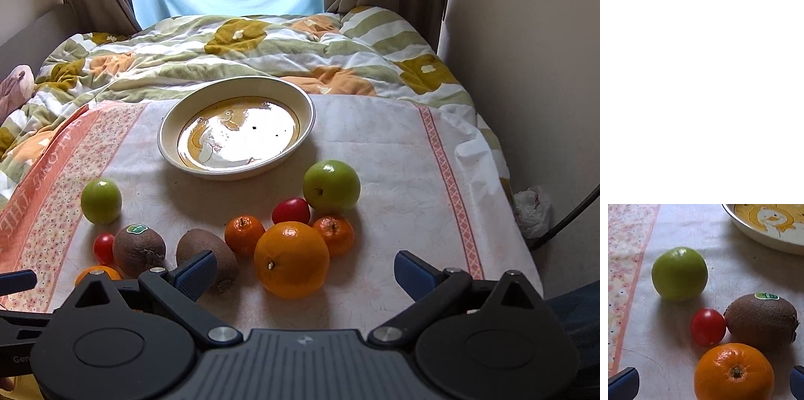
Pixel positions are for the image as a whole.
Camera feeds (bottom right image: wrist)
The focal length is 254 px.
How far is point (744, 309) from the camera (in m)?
0.205
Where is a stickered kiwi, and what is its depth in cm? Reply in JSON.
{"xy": [761, 321], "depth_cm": 19.7}
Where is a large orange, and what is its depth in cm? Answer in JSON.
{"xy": [734, 381], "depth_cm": 16.0}
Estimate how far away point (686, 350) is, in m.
0.222
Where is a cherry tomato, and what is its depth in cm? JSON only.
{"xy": [707, 326], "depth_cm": 20.9}
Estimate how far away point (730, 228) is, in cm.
32.1
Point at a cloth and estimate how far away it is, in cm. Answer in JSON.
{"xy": [752, 280], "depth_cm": 26.9}
